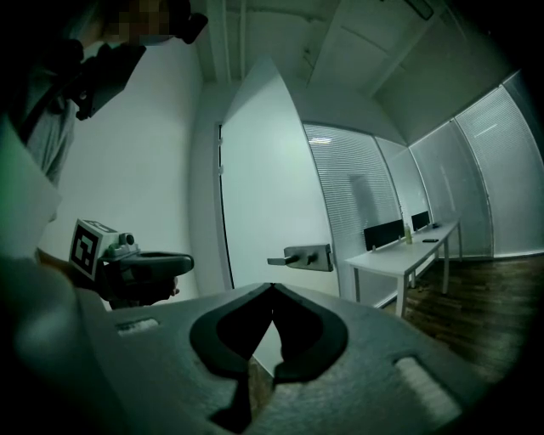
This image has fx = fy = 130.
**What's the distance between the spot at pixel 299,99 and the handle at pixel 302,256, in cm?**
197.3 cm

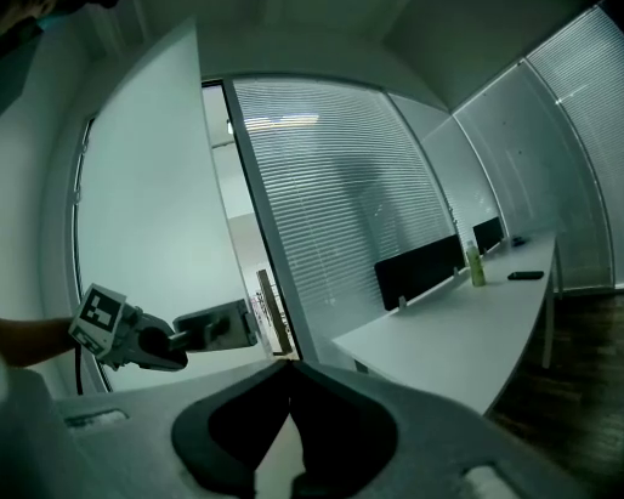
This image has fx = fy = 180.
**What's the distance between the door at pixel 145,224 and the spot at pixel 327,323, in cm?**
97.7 cm

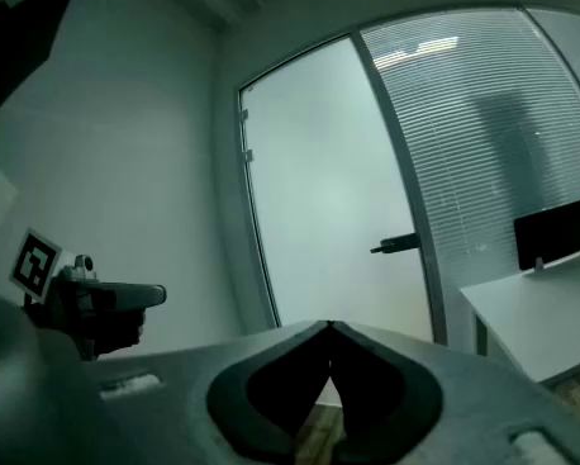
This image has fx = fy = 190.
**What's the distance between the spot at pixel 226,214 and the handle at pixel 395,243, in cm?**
105.8 cm

